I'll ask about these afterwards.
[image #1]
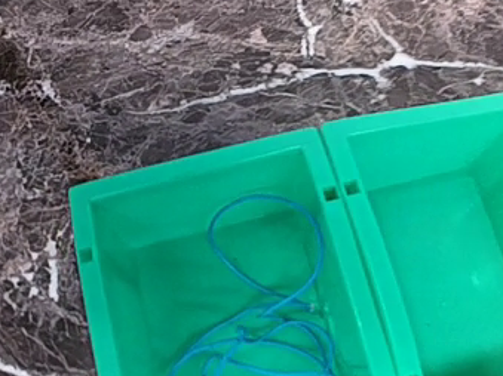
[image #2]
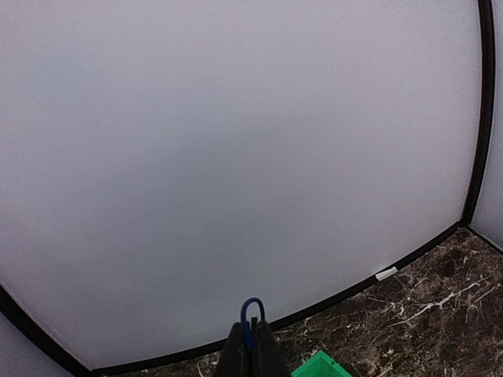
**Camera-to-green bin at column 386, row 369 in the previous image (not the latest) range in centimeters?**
19.2 centimeters

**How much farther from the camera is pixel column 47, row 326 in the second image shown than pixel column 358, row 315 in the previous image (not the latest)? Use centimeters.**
21.5 centimeters

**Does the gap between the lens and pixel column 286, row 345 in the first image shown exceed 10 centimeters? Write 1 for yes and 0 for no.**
1

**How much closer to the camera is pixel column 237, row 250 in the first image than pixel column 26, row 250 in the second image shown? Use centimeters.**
5.0 centimeters

